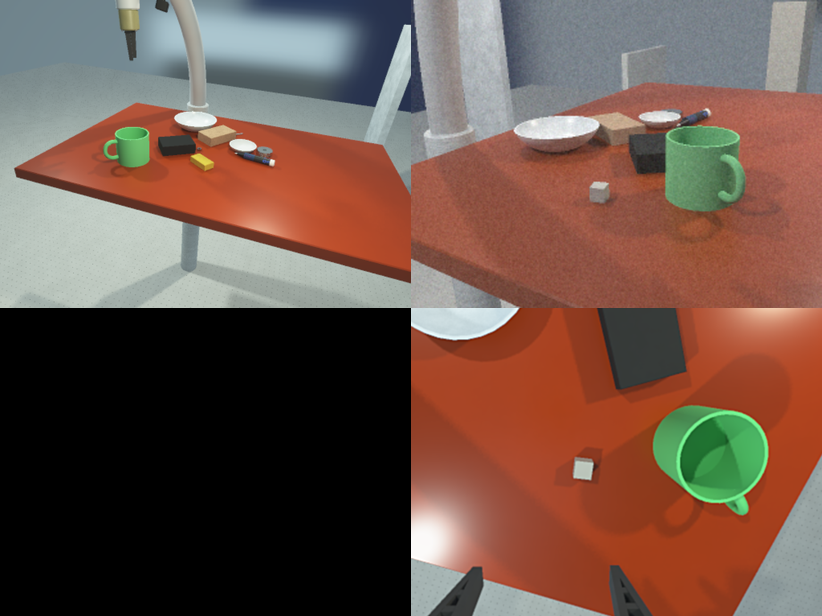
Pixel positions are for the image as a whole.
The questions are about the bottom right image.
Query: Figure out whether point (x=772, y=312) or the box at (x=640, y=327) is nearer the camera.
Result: The box at (x=640, y=327)
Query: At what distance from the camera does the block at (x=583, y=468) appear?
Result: 358 mm
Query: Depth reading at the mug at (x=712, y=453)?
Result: 396 mm
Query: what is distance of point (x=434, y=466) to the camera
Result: 348 mm
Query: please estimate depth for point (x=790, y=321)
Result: 380 mm
